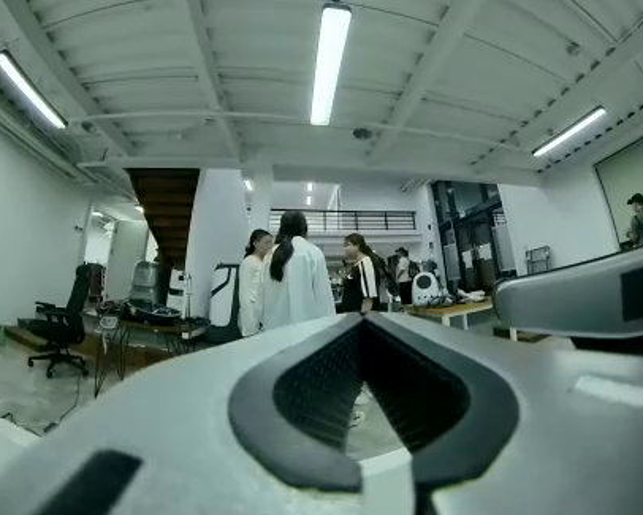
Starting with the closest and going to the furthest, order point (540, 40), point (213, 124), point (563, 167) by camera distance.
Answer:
point (540, 40)
point (213, 124)
point (563, 167)

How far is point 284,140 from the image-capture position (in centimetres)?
284.5

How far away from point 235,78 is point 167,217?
3.13 m

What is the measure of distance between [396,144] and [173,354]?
3872mm

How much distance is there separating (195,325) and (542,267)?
6027 mm

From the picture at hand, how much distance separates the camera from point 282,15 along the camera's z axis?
117.2cm

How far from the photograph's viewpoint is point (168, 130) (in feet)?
8.29

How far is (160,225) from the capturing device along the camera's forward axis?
4.09 meters

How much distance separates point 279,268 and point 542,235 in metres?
5.46

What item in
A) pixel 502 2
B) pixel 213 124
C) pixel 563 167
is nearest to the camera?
pixel 502 2

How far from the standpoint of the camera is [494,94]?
1771 millimetres

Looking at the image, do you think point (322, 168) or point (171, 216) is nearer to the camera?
point (322, 168)

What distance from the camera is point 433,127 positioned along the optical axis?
8.116ft

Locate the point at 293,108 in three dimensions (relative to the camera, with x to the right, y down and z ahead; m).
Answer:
(-0.338, -1.563, 2.230)

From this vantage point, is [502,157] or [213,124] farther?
[502,157]

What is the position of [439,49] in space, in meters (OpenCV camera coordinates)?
(0.877, -1.551, 1.231)

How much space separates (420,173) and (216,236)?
3.28 metres

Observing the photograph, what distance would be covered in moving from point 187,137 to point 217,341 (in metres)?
2.65

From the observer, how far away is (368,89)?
1927 millimetres

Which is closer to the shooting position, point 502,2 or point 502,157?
point 502,2

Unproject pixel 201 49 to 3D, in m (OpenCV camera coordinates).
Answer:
(-0.989, -1.501, 1.318)

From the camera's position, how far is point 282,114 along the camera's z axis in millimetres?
2145

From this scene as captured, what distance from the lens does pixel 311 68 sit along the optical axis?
1.70 m
